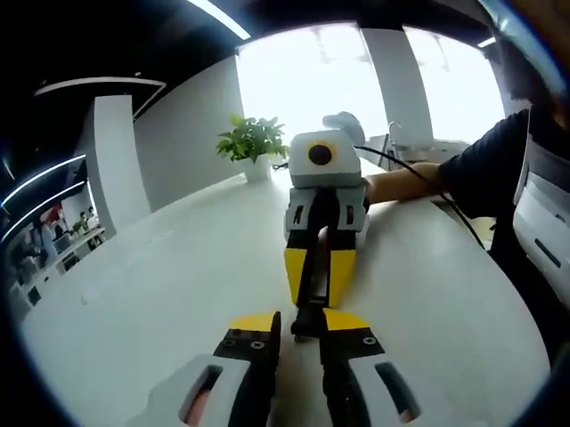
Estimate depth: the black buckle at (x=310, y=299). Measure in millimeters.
144 mm.

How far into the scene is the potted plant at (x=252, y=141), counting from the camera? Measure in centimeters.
80.9 cm.

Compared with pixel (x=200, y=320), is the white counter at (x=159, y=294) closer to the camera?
No.

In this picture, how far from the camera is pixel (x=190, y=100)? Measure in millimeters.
2089 mm.

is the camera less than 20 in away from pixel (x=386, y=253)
Yes.

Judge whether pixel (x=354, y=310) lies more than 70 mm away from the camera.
Yes.

